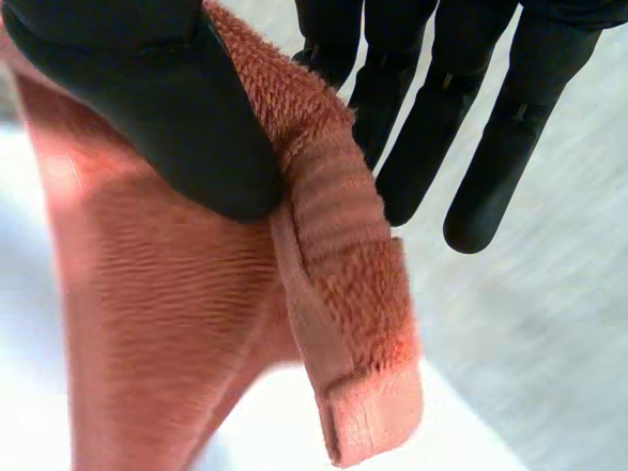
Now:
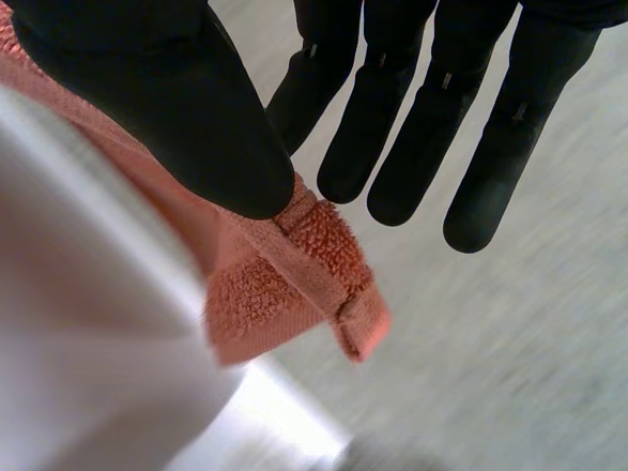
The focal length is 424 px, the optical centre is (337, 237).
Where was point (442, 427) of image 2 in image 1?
out of view
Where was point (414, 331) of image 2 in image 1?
[570, 415]
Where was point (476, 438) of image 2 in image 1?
out of view
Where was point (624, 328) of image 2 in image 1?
out of view
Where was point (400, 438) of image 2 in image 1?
out of view
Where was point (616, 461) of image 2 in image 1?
out of view
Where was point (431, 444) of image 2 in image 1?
out of view
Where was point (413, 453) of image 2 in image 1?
out of view
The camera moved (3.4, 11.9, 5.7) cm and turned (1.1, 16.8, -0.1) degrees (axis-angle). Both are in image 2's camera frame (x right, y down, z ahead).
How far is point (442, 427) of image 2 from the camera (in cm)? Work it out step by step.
Match in image 1: out of view, so can't triangulate
Depth by eye ≈ 53.3 cm
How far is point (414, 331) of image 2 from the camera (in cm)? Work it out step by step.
Match in image 1: (570, 415)
Lens distortion: small
Corrected for the turn = (570, 415) rotated by (-1.1, -16.8, 0.1) degrees = (428, 406)
Parallax in y = 406 − 331 = 75 px
Pixels from centre = 406 − 237 = 169 px
Depth = (focal length × move down − pixels from centre × move ahead) ÷ parallax = (424 × 11.9 − 169 × 5.7) ÷ 75 = (5045.6 − 963.3) ÷ 75 = 4082.3 ÷ 75 = 54.4 cm
